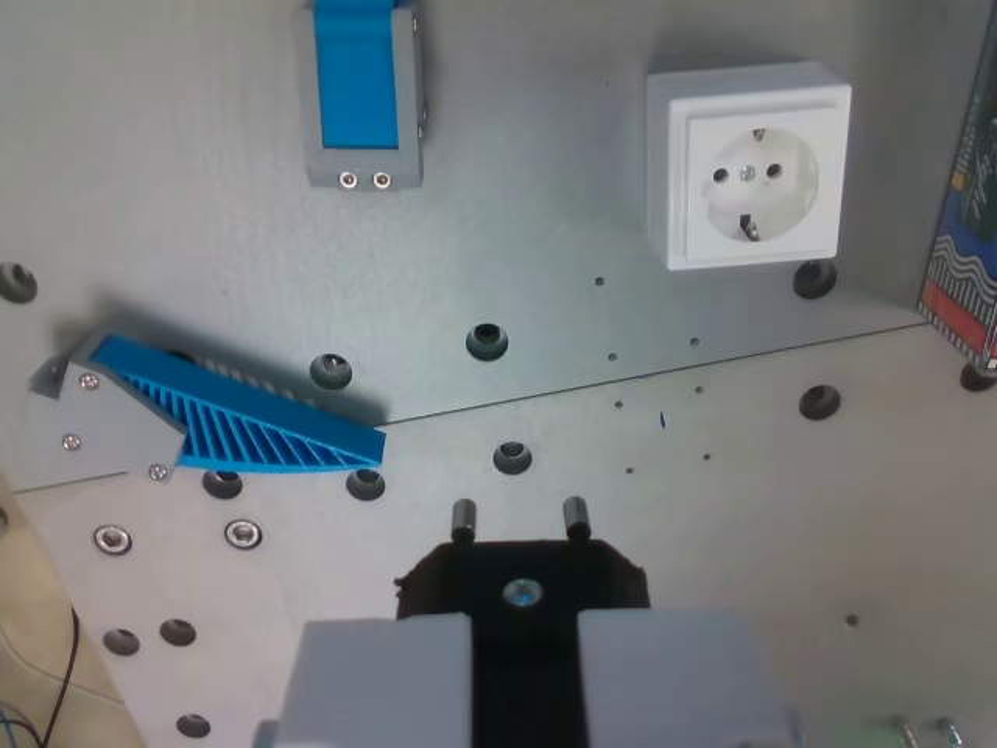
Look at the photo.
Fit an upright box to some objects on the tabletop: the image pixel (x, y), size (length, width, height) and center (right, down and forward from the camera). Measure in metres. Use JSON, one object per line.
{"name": "white power socket", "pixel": [745, 165], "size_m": [0.063, 0.062, 0.053], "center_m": [0.088, -0.079, 0.350]}
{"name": "blue finned gripper finger", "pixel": [232, 426], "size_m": [0.121, 0.036, 0.034], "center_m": [-0.113, 0.020, 0.411]}

